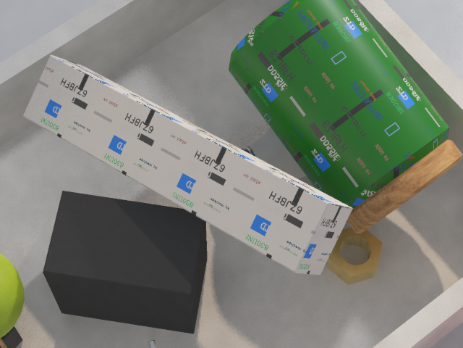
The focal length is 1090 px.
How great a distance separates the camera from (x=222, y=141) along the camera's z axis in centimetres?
63.9

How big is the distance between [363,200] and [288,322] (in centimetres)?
10.7

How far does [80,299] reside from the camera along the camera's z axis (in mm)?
669

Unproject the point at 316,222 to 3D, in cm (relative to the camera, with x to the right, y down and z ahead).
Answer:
(4.5, 2.6, 58.3)

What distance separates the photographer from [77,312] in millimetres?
696

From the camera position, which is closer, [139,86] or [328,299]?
[328,299]

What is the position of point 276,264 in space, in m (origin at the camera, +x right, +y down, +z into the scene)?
(0.030, 0.060, 0.720)

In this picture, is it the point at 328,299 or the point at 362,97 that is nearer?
the point at 362,97

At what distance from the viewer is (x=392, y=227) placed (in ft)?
2.400

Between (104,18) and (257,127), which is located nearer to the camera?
(104,18)

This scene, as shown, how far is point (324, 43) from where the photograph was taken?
639 mm

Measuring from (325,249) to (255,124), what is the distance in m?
0.176

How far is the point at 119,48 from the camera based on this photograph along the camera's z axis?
75.5cm

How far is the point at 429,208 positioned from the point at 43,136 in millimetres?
270

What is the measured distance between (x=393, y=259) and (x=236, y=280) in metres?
0.105

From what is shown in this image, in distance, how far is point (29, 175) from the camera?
745 mm

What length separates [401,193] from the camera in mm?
634
